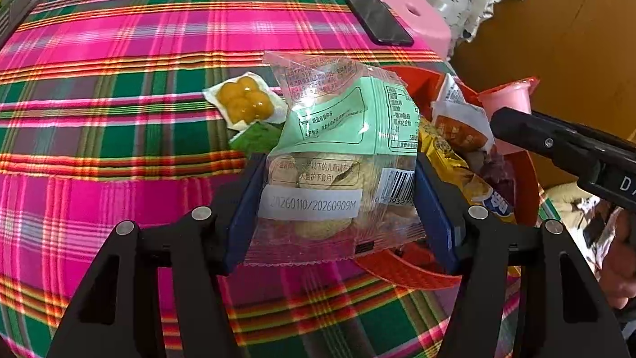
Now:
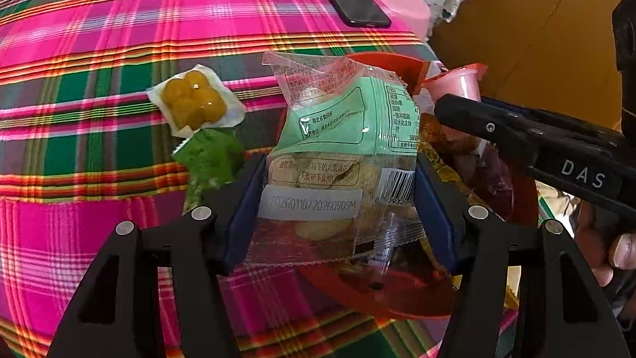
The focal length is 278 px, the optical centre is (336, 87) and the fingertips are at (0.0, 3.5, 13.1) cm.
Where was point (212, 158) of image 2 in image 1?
[265, 146]
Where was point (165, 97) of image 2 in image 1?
[221, 97]
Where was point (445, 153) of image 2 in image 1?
[458, 151]
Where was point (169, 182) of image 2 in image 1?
[223, 166]
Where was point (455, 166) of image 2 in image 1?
[468, 163]
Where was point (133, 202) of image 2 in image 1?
[190, 182]
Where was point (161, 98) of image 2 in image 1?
[216, 97]
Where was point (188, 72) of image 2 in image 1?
[241, 78]
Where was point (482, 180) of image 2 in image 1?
[488, 172]
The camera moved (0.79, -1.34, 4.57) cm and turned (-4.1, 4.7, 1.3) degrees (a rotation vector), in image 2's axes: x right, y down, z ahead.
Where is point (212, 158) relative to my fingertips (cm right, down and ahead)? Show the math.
In image 1: (265, 146)
Lens distortion: too large to triangulate
Depth ≈ 14.6 cm
Right of the camera ≈ -7.2 cm
Down from the camera ≈ 4.1 cm
Offset = (right, down, depth) - fingertips = (-7.2, 4.1, 14.6) - (0.0, 3.5, 13.1) = (-7.2, 0.6, 1.5) cm
Between the fingers? no
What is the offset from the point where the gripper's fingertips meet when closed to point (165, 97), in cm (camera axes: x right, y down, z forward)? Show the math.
In image 1: (221, 97)
Lens distortion: too large to triangulate
Depth ≈ 19.3 cm
Right of the camera ≈ -13.7 cm
Down from the camera ≈ 0.8 cm
Offset = (right, down, depth) - fingertips = (-13.7, 0.8, 19.3) - (0.0, 3.5, 13.1) = (-13.7, -2.7, 6.2) cm
Between the fingers? no
